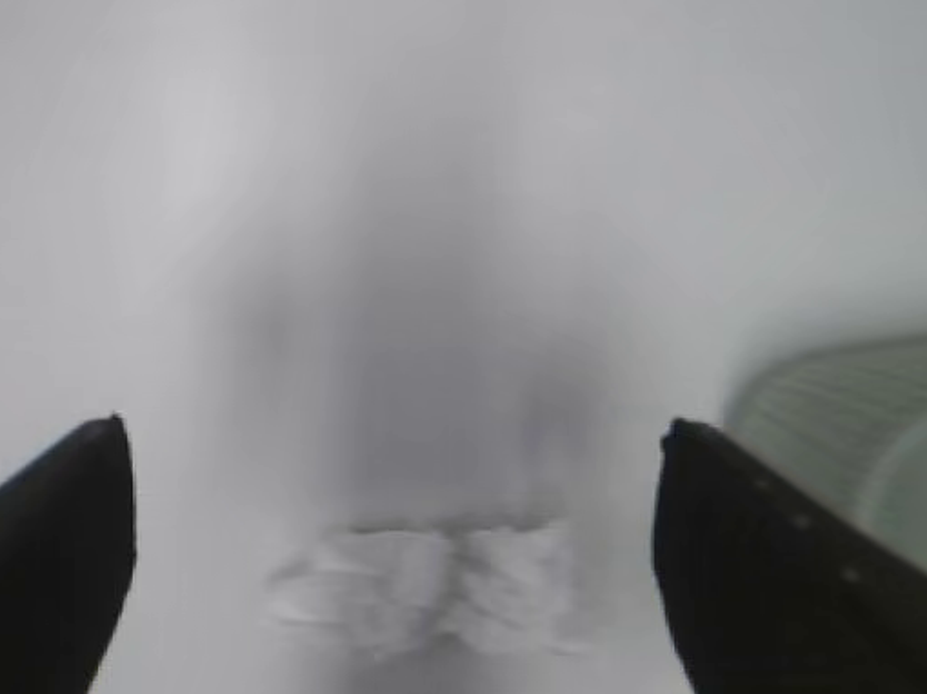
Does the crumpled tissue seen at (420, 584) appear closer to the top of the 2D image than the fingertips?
no
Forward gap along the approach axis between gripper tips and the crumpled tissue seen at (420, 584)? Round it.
13 cm
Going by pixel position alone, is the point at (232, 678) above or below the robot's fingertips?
below
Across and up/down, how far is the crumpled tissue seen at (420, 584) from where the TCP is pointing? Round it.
1 cm to the right, 12 cm down
